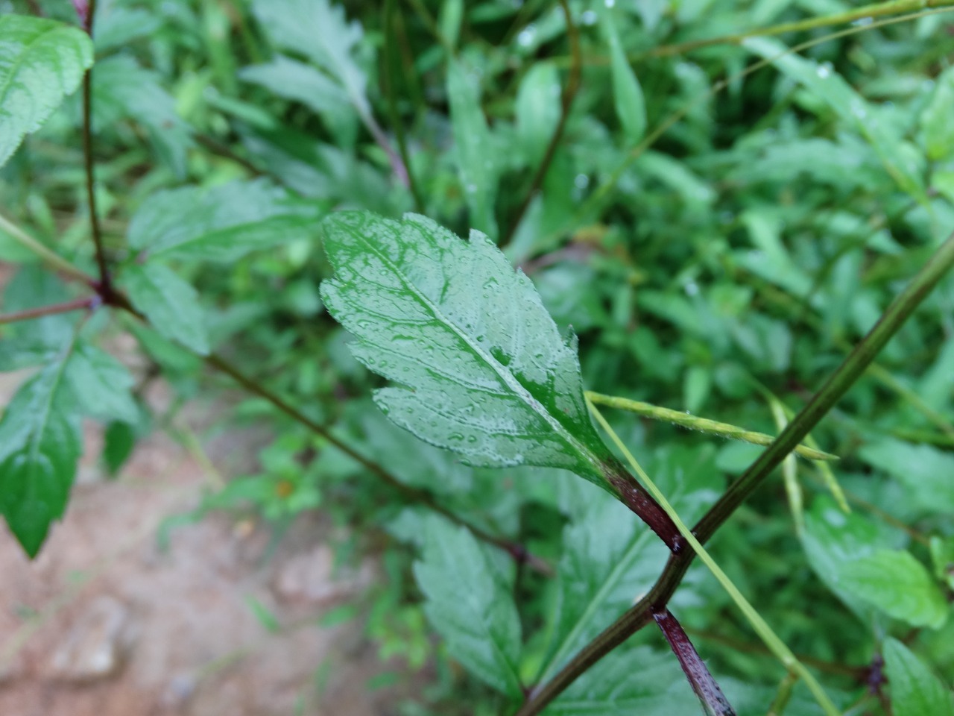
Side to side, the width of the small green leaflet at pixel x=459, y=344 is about 0.03 m.
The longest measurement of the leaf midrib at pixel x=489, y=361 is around 0.06 m.
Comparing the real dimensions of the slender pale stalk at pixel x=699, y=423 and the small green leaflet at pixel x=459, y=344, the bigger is the small green leaflet.
